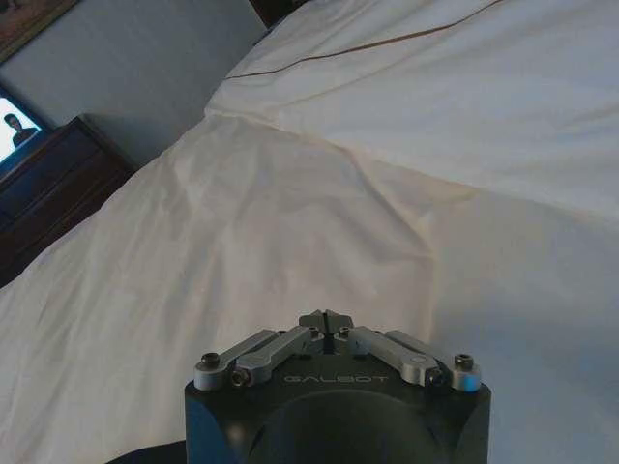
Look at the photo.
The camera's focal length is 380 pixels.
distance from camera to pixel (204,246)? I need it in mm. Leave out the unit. 534
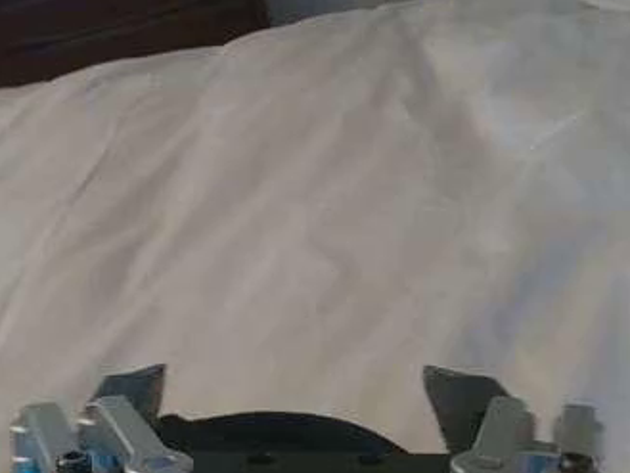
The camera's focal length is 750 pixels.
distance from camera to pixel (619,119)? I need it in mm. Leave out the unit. 554
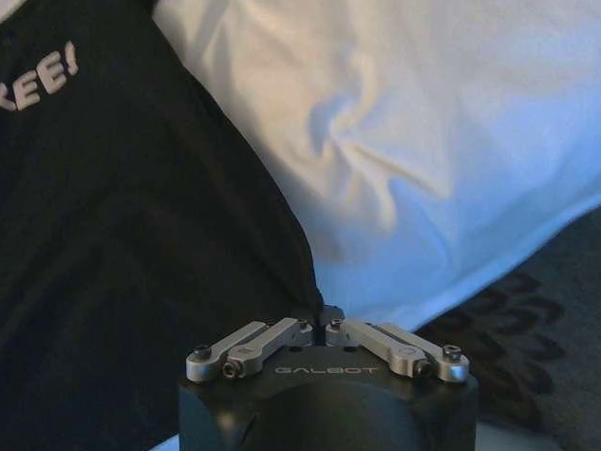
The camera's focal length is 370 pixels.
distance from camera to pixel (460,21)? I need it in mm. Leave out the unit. 265
